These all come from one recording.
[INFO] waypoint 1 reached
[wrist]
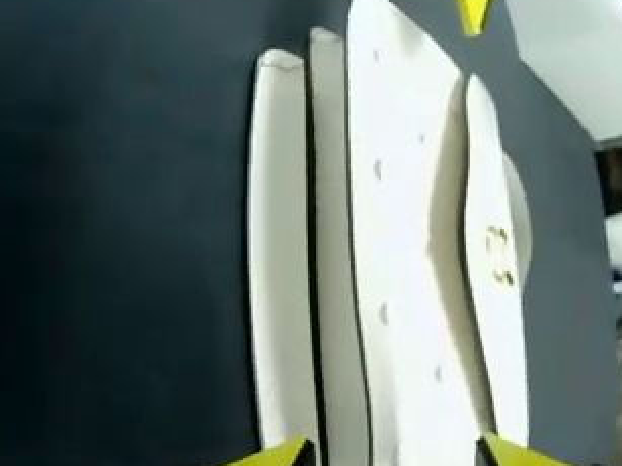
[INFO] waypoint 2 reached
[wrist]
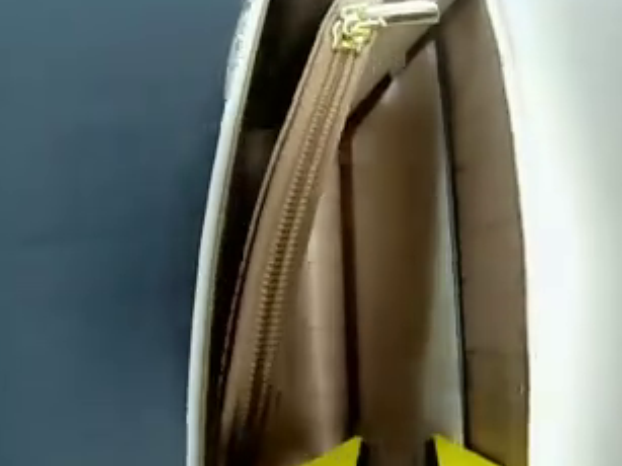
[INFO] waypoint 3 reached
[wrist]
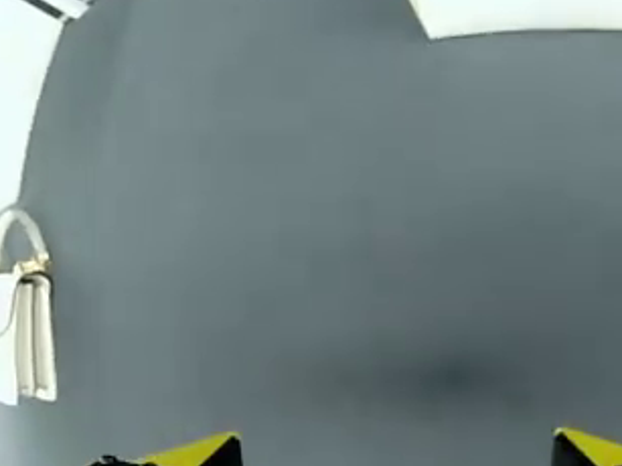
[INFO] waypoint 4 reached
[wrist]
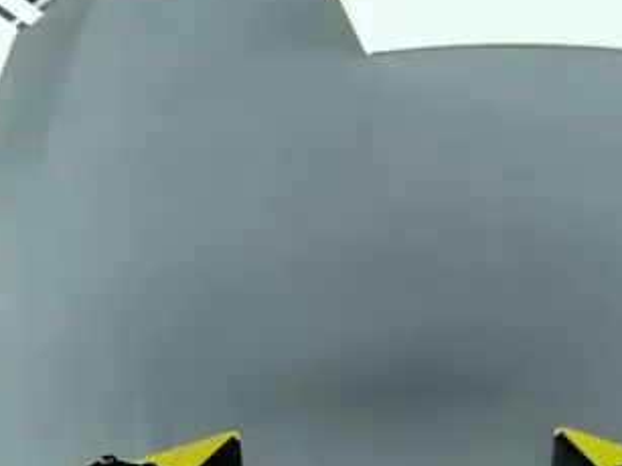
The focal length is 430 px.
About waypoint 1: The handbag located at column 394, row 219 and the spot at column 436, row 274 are 2.9 centimetres apart.
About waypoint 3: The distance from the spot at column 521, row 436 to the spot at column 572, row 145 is 16.0 centimetres.
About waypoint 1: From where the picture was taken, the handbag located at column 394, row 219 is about 14.0 centimetres away.
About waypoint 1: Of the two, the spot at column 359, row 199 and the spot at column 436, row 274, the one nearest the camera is the spot at column 359, row 199.
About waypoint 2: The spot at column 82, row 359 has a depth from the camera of 15.5 centimetres.
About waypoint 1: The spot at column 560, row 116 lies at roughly 48.4 centimetres from the camera.
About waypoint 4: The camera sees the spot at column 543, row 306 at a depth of 20.4 centimetres.
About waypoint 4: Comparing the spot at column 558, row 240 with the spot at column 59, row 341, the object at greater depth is the spot at column 59, row 341.
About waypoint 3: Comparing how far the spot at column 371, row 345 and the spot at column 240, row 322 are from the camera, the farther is the spot at column 240, row 322.
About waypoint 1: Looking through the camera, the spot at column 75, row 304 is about 12.1 centimetres away.
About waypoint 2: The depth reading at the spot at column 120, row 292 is 16.5 centimetres.
